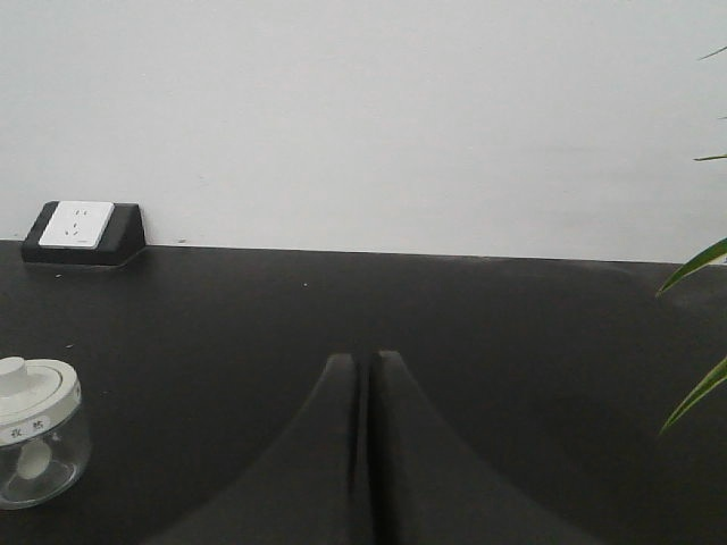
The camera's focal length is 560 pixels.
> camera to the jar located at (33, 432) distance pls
~38.4cm
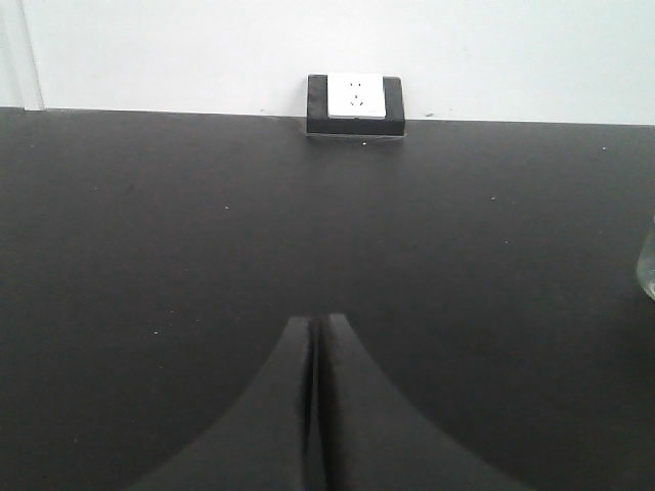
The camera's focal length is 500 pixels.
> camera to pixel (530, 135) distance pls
~77.4cm
